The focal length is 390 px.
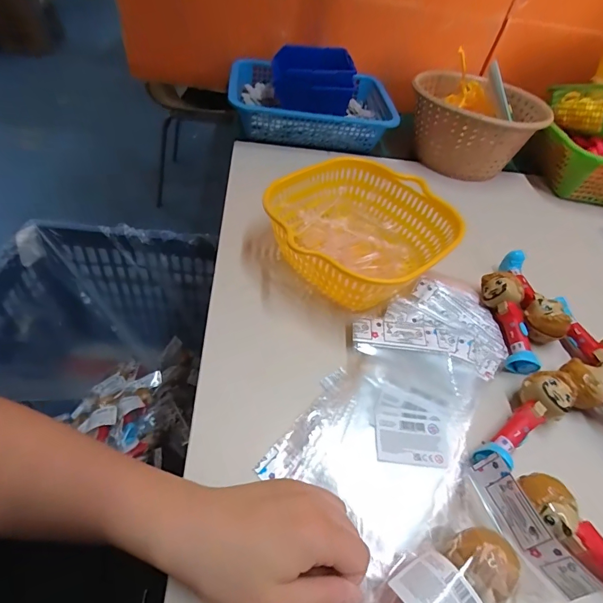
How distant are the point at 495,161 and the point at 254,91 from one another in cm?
46.0

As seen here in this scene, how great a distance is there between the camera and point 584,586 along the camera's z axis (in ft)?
0.837

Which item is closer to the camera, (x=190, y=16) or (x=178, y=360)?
(x=190, y=16)

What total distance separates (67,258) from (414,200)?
893 millimetres

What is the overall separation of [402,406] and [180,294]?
87.6 cm

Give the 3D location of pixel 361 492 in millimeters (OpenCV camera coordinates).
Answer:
(47, 150, 305)

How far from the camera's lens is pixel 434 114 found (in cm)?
62.2

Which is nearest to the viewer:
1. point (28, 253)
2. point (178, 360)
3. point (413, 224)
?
point (413, 224)

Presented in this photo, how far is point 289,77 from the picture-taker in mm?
608

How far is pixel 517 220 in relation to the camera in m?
0.660

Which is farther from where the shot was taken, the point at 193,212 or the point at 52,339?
the point at 193,212

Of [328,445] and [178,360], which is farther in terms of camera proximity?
[178,360]

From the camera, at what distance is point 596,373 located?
1.232 feet

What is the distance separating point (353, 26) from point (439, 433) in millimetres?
798

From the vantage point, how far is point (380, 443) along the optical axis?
32.9 cm

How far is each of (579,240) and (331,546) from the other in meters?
0.675

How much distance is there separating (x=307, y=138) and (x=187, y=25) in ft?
0.890

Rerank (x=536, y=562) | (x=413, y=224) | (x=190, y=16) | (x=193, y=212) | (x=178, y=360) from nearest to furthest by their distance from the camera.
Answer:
(x=536, y=562)
(x=413, y=224)
(x=190, y=16)
(x=178, y=360)
(x=193, y=212)

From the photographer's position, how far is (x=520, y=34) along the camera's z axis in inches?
29.52

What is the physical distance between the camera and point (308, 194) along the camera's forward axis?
49.7 centimetres

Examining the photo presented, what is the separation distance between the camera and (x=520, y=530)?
0.276m

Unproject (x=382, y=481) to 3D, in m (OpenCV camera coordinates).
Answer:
(0.066, 0.145, 0.314)

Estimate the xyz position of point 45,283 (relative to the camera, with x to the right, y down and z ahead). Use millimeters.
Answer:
(-624, -43, 951)
